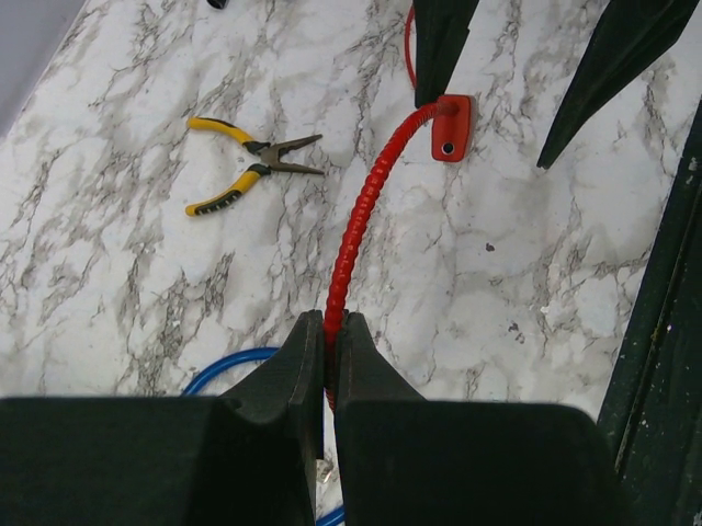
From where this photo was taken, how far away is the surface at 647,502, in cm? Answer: About 36 centimeters
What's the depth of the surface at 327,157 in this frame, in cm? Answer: About 46 centimeters
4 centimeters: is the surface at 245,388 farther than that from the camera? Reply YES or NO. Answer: YES
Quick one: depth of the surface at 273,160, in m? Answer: About 0.45 meters
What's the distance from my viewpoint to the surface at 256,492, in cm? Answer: About 5 centimeters
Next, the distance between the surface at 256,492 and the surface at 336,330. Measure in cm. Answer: About 7 centimeters
